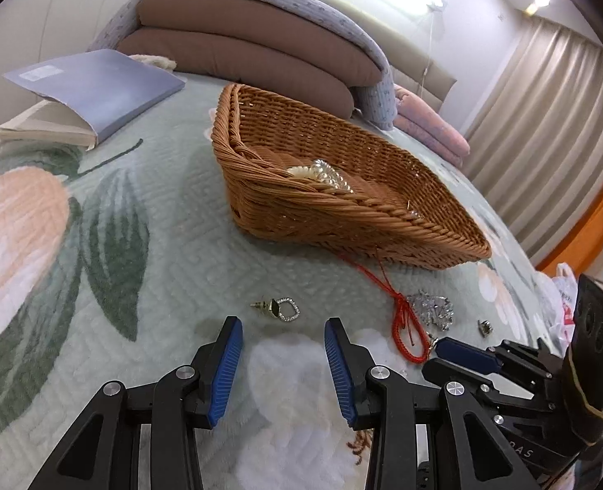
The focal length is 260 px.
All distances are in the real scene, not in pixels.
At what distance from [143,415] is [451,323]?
0.254 metres

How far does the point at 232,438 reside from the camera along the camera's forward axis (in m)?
0.084

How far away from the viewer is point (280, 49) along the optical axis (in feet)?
1.517

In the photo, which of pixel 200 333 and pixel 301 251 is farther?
pixel 301 251

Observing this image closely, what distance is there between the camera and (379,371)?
7.6cm

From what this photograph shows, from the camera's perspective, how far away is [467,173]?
5.950 feet

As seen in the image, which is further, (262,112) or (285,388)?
(262,112)

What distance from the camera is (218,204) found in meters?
0.182

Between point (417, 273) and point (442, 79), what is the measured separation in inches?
81.08

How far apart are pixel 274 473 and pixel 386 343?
0.112m

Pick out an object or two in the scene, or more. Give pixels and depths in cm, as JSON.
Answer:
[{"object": "woven wicker basket", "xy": [374, 218], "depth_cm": 13.3}, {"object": "floral quilted bedspread", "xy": [84, 264], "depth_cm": 10.2}]

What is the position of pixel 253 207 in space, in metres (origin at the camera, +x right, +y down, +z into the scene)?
(-0.026, -0.021, 0.136)

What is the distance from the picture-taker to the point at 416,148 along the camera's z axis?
3.055 feet

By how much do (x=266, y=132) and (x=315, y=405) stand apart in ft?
0.811

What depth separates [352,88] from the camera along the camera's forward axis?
2.154ft

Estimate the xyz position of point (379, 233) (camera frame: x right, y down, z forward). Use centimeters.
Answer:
(5.3, -0.9, 17.1)

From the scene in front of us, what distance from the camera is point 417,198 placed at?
1.059 ft

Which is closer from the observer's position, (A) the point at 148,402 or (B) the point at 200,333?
(A) the point at 148,402
